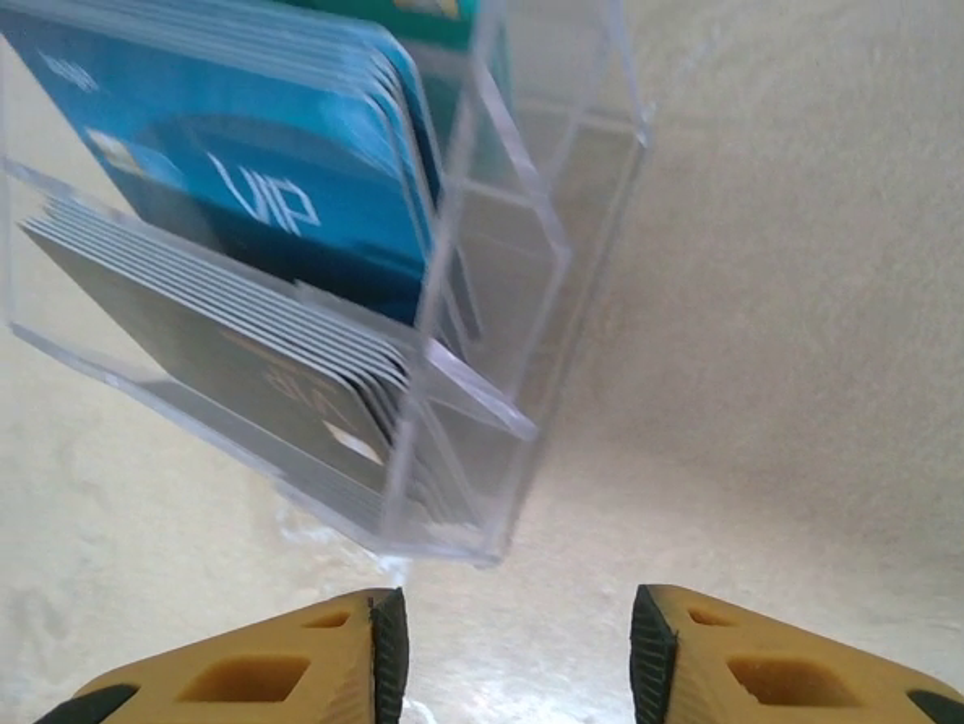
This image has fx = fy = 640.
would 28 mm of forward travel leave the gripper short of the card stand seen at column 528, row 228 Yes
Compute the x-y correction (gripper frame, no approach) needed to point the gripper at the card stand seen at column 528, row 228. Right by 1 mm, then up by 42 mm
